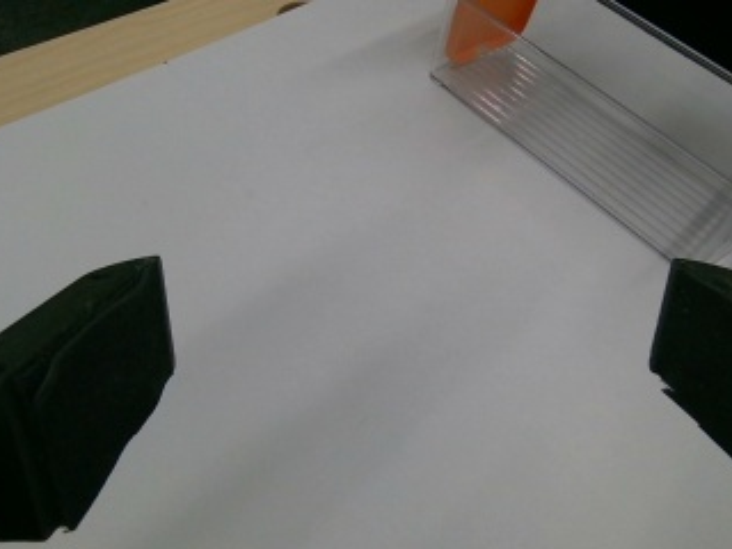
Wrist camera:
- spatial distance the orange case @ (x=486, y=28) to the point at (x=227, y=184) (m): 0.240
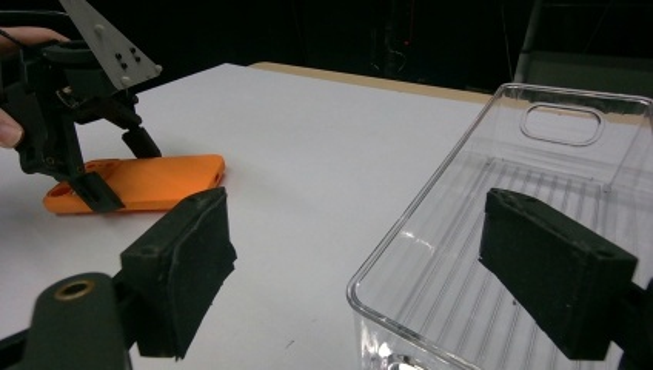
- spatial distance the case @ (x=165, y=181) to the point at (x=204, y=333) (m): 0.160
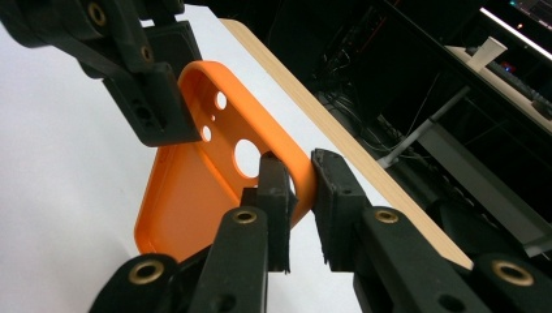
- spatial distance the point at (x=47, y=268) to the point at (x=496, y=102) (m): 1.086
